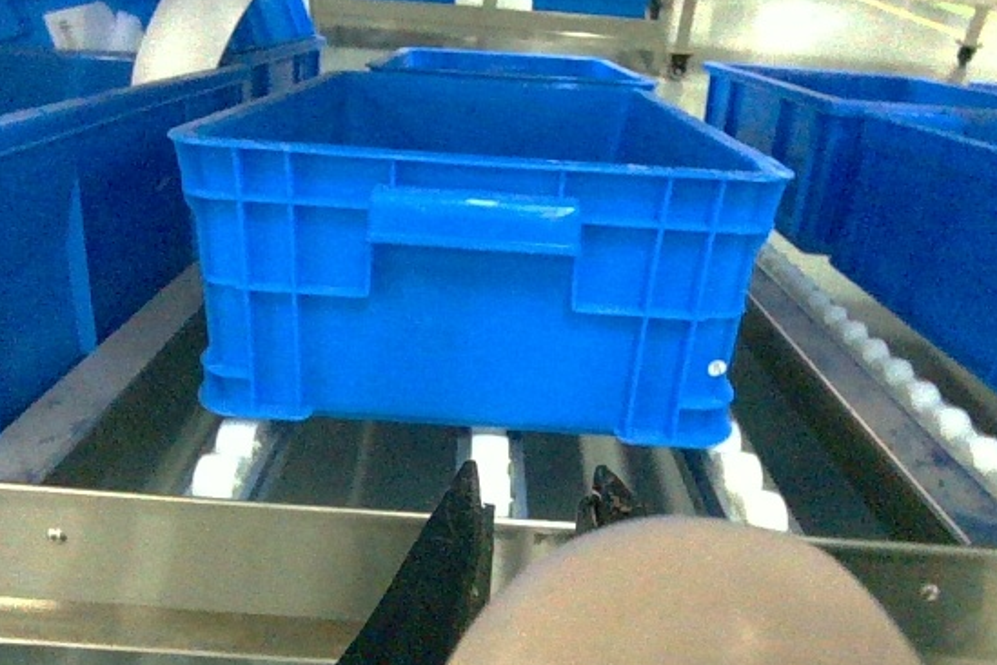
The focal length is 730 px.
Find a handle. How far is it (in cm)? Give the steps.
Position in the image: (407, 215)
Edges: (369, 213), (579, 227)
Size in the image = √((579 − 369)² + (227 − 213)²) = 210 px
Actual size ≈ 9.7 cm
Depth = focal length × actual size ÷ size in the image = 730 × 9.7 ÷ 210 = 33.7 cm
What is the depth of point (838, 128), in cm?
72.3
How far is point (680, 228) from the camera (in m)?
0.356
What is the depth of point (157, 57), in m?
0.659
